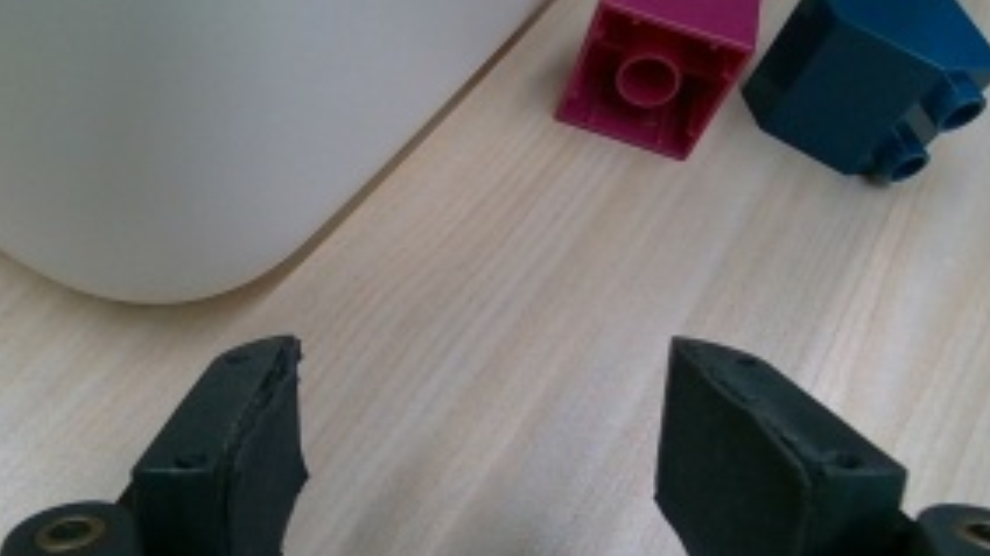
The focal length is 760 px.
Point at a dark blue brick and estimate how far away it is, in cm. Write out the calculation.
Location: (872, 75)
Endpoints: (793, 17), (960, 126)
Size in pixels = √((960 - 793)² + (126 - 17)²) = 199 px
Real size ≈ 4.3 cm
Depth = focal length × real size / size in pixels = 760 × 4.3 / 199 = 16.4 cm
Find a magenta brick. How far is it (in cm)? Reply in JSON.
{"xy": [659, 47], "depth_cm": 15.2}
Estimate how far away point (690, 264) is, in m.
0.160
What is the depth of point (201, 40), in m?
0.084
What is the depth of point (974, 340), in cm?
16.0
